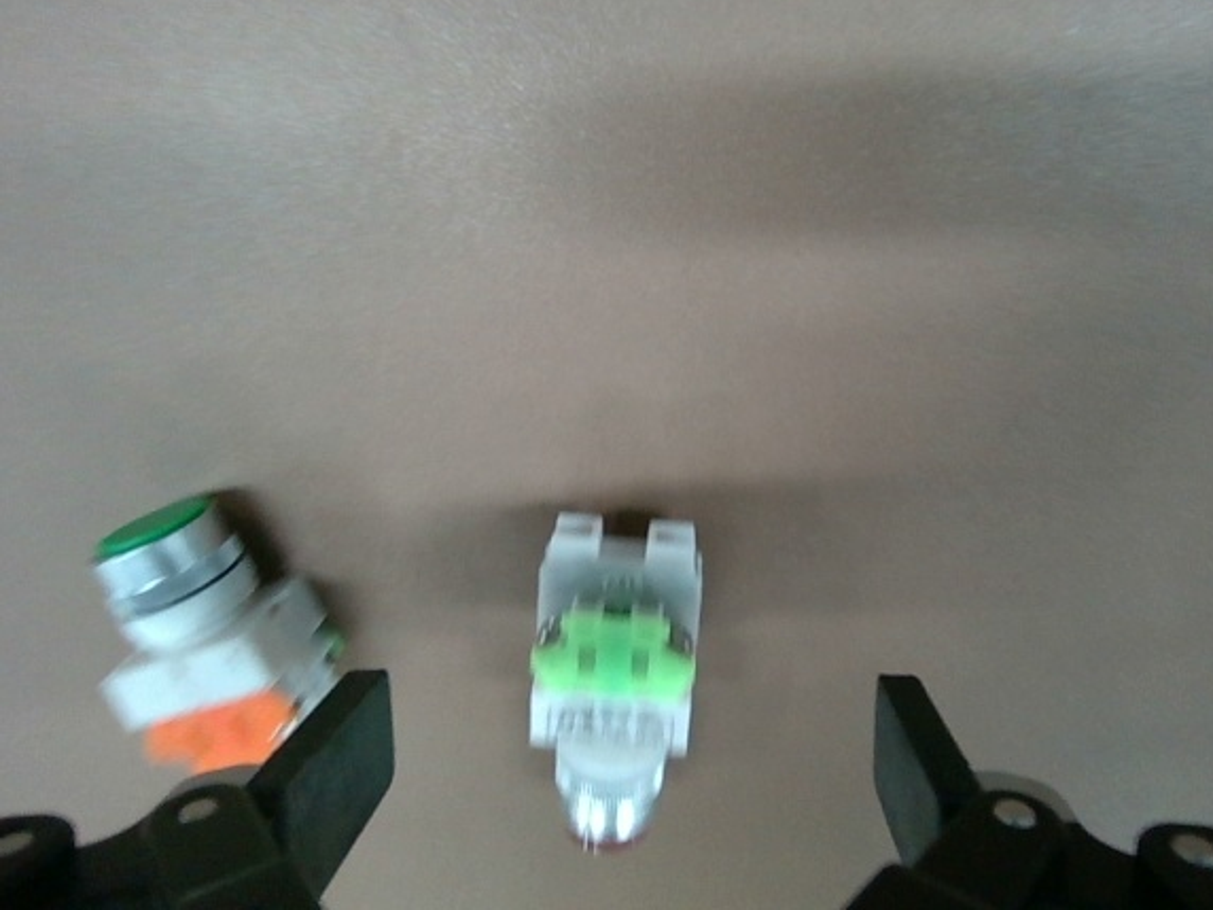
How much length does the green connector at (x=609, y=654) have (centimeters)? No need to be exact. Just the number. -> 3
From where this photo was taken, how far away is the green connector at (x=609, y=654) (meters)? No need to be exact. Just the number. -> 0.18
